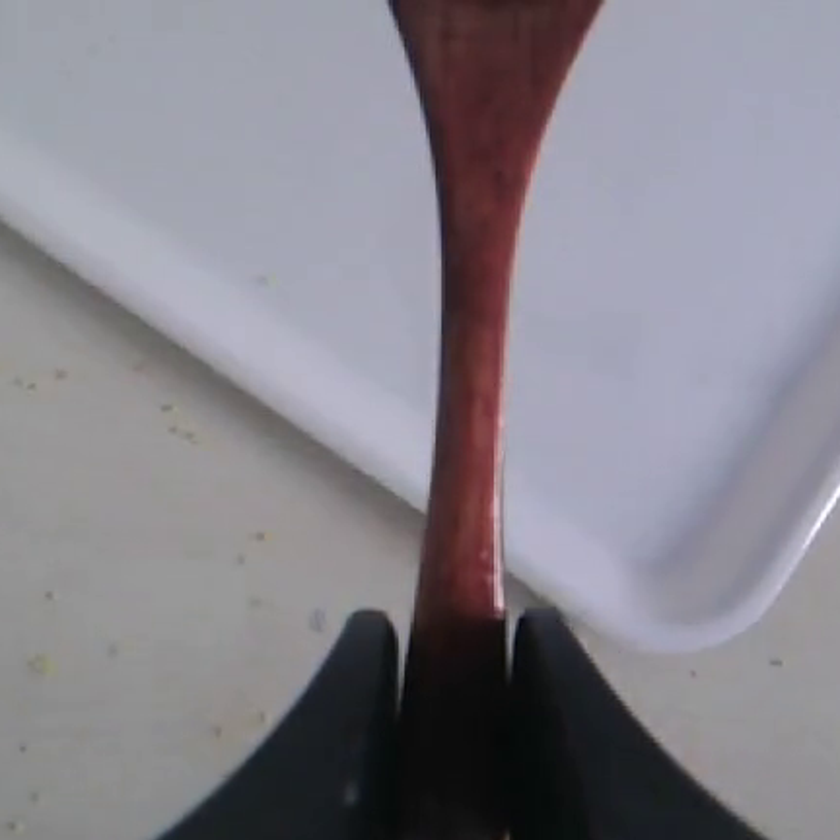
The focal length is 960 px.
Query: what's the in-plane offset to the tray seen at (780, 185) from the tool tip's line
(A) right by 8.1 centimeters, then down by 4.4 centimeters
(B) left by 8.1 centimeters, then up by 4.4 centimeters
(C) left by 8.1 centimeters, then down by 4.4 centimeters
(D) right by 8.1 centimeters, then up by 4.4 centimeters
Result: (D)
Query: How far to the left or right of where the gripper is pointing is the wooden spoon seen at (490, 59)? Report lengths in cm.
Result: Right by 0.4 centimeters.
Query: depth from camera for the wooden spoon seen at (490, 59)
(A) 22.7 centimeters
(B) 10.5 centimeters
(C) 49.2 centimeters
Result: (B)
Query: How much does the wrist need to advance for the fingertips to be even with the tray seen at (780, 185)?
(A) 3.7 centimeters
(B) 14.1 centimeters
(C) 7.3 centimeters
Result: (B)
